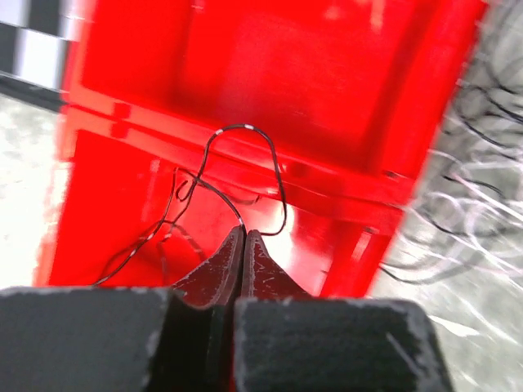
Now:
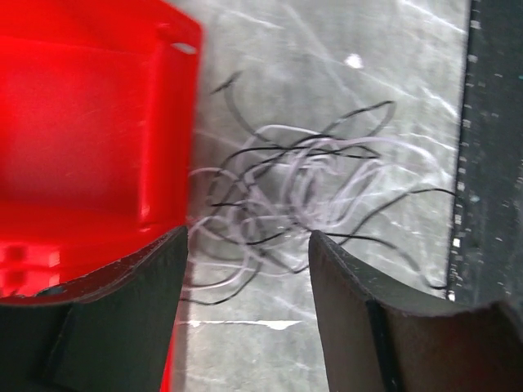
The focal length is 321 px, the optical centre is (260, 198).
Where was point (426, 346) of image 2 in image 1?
on the gripper
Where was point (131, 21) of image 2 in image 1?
out of view
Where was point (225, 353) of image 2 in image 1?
hidden
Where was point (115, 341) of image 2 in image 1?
on the gripper
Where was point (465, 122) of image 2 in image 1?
out of view
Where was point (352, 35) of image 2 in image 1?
out of view
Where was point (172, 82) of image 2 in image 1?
[452, 54]
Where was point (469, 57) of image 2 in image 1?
out of view
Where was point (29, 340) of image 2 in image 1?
on the gripper
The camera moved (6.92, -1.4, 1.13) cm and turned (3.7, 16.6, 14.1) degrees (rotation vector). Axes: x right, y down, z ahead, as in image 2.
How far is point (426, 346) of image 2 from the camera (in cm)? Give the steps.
Same point in image 1: it moves with the camera, so can't triangulate
Depth by eye ~ 5.0 cm
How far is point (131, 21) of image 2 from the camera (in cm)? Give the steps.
Same point in image 1: out of view, so can't triangulate
Depth by eye ~ 14.7 cm
